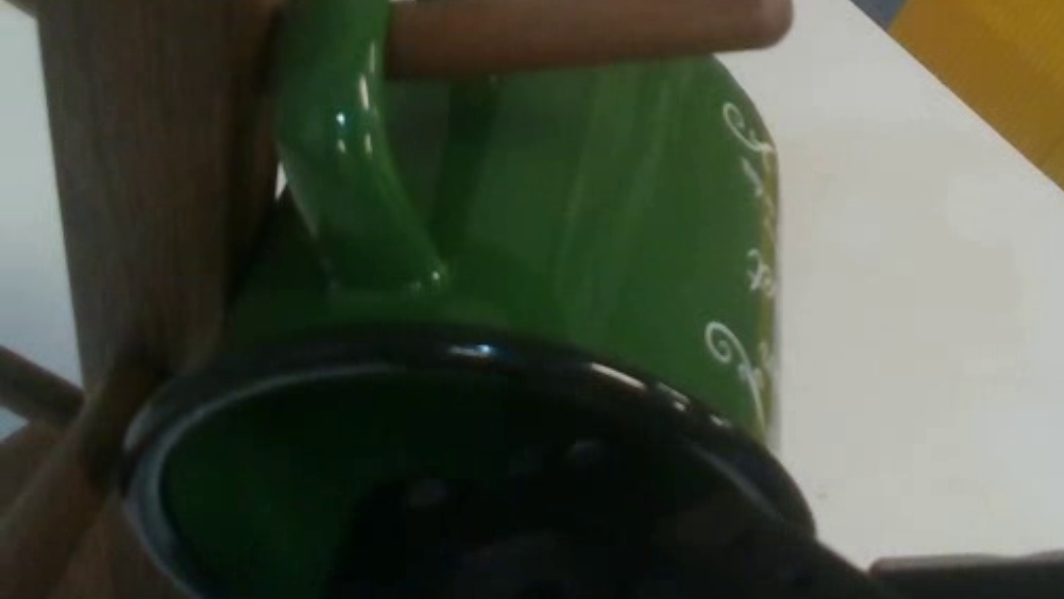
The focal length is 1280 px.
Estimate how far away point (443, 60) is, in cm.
14.8
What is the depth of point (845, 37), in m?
0.585
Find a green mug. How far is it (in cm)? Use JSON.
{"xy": [510, 267], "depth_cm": 15.5}
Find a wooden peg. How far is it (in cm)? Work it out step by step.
Position in the image: (716, 11)
Endpoints: (388, 42), (792, 5)
Size in the image = √((792 - 388)² + (42 - 5)²) = 406 px
Actual size ≈ 4.7 cm
Depth = focal length × actual size / size in the image = 1280 × 4.7 / 406 = 14.8 cm
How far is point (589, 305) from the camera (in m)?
0.152
